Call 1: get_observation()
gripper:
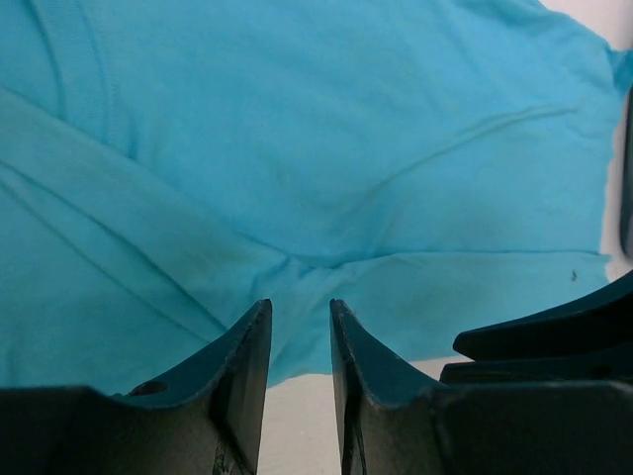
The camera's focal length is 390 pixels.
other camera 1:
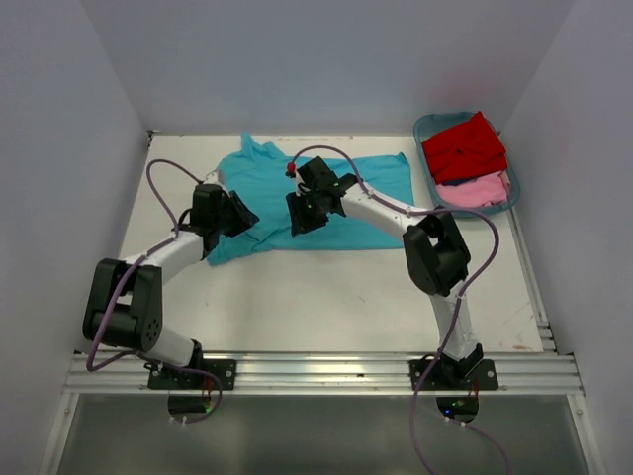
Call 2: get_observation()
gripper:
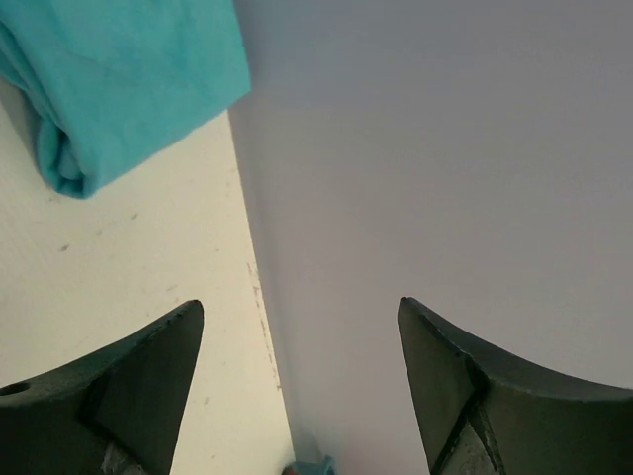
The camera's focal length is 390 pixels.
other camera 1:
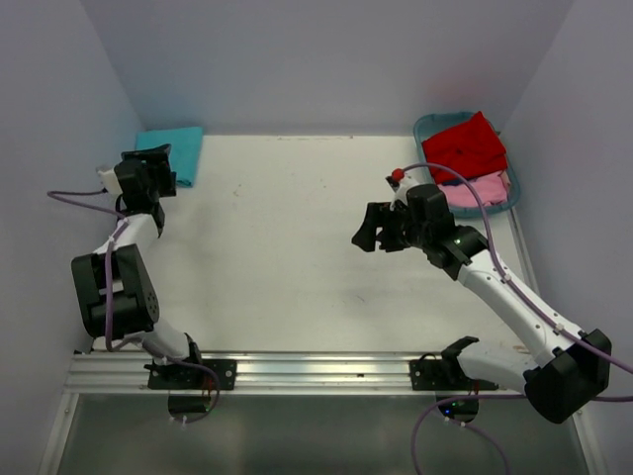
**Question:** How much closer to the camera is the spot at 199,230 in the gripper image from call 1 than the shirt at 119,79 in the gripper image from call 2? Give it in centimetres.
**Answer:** 5.0 centimetres

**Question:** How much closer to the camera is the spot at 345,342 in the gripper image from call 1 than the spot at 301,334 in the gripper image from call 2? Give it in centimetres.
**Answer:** 51.9 centimetres

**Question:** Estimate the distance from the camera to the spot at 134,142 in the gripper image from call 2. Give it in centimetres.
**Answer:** ~26.6 centimetres

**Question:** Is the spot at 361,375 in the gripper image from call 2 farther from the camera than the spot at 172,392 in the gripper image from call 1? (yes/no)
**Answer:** yes

